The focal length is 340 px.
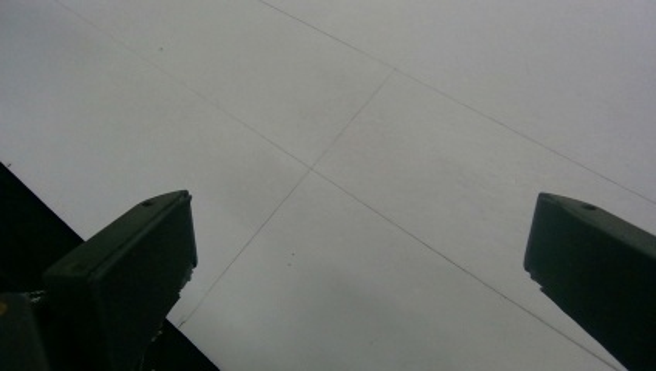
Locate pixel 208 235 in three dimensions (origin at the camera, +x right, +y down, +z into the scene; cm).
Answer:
(-6.6, 2.8, 18.6)

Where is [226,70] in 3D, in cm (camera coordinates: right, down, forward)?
(-7.0, -8.0, 23.3)

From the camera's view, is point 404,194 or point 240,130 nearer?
point 404,194

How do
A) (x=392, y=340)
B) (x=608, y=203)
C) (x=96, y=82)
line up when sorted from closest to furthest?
(x=392, y=340) → (x=608, y=203) → (x=96, y=82)

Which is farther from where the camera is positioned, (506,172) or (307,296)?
(506,172)

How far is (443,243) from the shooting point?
0.18 metres

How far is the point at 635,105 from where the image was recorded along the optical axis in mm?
210

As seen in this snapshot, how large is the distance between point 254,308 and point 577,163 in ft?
0.66

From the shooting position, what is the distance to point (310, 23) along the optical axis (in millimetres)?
248

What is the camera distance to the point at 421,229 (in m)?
0.18

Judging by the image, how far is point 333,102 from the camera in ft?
0.72

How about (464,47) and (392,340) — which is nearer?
(392,340)

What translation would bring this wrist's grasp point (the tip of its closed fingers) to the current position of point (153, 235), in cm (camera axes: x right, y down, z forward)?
(-4.6, 0.4, -4.1)

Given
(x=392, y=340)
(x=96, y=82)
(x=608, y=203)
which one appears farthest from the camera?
(x=96, y=82)

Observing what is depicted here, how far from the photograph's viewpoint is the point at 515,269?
0.17m

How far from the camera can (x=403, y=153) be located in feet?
0.66

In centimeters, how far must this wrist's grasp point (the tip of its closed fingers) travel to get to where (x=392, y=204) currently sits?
8.2

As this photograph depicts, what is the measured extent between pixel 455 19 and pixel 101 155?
0.851ft

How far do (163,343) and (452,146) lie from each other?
191 mm

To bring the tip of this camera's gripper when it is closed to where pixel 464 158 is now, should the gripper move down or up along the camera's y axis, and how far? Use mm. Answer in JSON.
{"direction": "up", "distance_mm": 22}

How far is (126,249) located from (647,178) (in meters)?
0.26

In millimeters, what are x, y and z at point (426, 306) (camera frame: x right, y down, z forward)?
(49, 61, 168)

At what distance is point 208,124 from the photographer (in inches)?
8.49

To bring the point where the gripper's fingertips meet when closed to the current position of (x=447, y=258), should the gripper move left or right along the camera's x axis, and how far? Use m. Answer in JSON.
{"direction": "right", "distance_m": 0.055}

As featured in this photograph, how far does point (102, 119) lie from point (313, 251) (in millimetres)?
165

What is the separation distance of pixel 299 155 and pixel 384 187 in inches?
2.15

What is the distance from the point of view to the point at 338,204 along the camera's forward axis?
0.627ft
